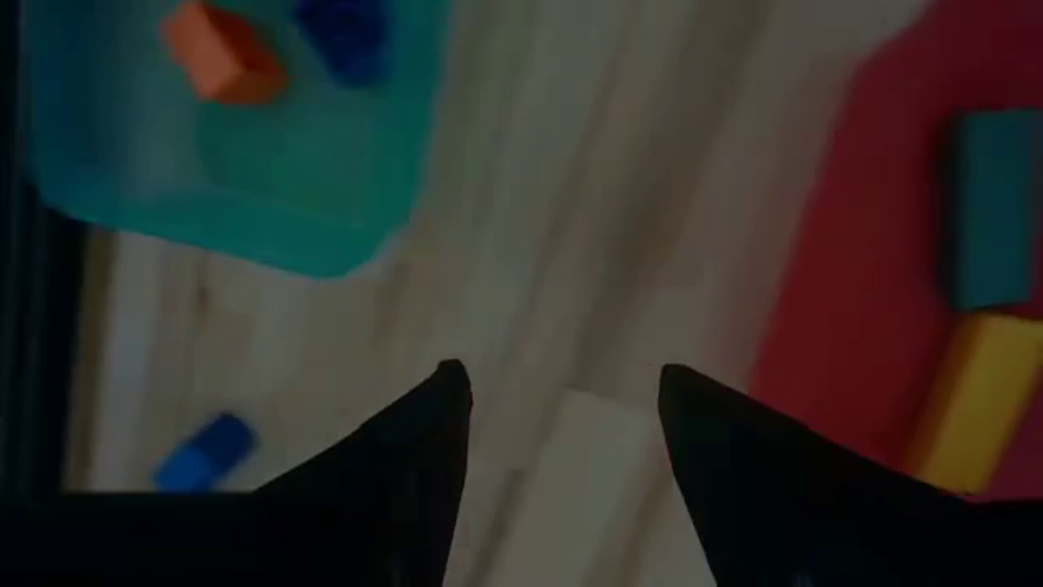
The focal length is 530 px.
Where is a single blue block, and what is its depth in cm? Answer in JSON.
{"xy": [204, 454], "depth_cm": 24.8}
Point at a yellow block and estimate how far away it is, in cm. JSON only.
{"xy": [978, 400], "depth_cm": 20.5}
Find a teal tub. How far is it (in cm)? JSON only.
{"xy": [230, 163], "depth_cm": 24.0}
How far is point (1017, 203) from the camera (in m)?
0.189
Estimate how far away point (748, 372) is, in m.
0.232
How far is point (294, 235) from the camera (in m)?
0.208
